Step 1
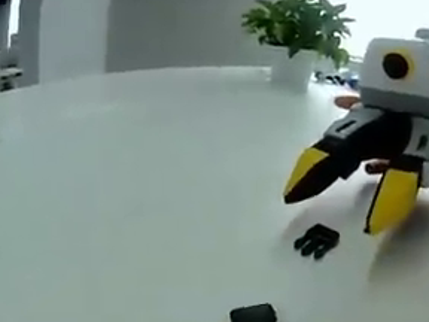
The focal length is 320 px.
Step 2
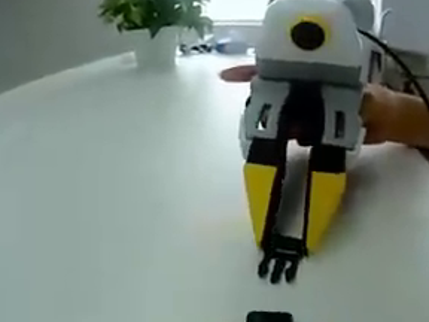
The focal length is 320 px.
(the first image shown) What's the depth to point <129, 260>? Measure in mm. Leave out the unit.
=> 176
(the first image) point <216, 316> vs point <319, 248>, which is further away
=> point <319, 248>
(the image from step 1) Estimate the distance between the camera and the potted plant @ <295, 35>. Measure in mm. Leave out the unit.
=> 923
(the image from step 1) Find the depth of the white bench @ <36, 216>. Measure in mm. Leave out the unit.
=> 212
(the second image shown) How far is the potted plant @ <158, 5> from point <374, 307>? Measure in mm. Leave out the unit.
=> 968
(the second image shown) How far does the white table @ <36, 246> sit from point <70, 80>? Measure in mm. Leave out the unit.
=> 835
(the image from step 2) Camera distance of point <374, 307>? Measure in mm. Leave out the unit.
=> 131
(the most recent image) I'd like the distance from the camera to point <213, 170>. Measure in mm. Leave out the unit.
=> 281
